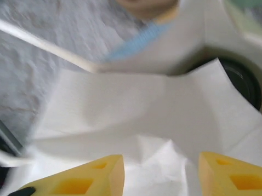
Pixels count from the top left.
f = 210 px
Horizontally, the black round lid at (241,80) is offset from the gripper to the right.
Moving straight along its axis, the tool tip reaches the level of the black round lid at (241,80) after 0.132 meters.
